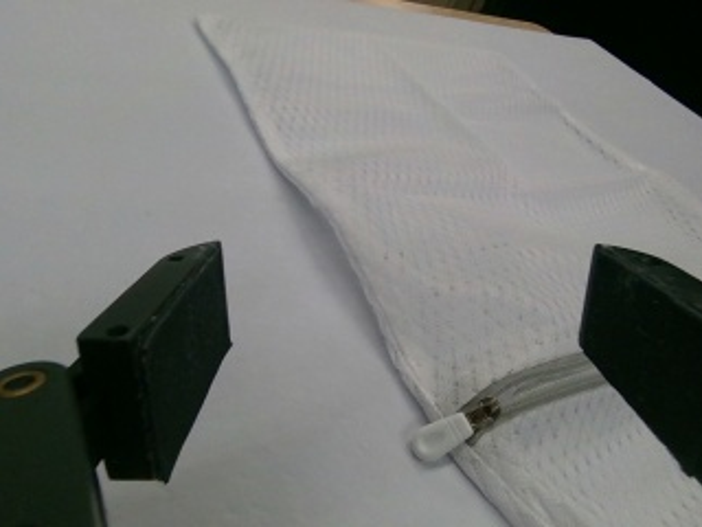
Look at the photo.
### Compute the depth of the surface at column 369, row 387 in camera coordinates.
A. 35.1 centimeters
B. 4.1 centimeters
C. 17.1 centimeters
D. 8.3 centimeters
C. 17.1 centimeters

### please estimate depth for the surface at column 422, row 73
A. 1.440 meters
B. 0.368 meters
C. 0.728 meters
B. 0.368 meters

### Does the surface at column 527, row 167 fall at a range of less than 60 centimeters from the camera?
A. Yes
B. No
A. Yes

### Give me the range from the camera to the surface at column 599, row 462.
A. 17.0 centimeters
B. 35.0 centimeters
A. 17.0 centimeters

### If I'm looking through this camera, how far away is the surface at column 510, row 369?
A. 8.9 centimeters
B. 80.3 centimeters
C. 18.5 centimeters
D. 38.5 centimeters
C. 18.5 centimeters

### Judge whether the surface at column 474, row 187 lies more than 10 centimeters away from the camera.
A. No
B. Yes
B. Yes

